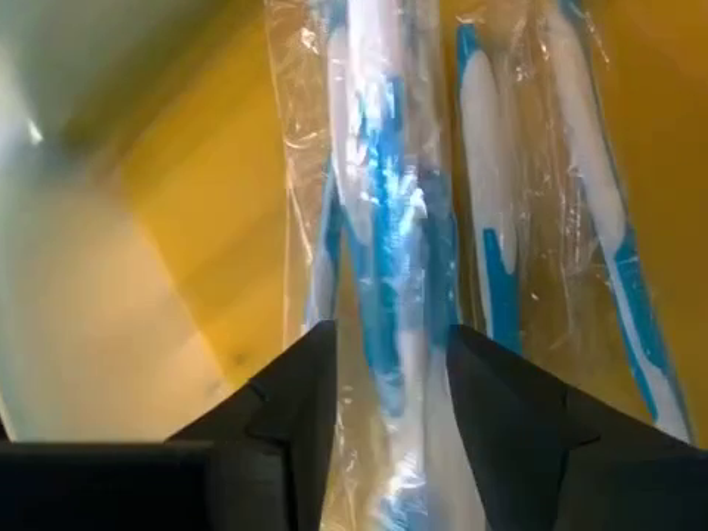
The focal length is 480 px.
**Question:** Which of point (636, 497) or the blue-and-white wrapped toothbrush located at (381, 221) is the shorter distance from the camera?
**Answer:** Point (636, 497)

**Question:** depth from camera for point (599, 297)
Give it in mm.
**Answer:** Approx. 116 millimetres

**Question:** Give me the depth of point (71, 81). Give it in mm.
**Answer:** Approx. 158 millimetres

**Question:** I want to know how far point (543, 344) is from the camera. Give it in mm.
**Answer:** Approx. 121 millimetres

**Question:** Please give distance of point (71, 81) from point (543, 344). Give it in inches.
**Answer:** Approx. 6.6 inches

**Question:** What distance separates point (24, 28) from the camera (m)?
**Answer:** Approx. 0.141 metres

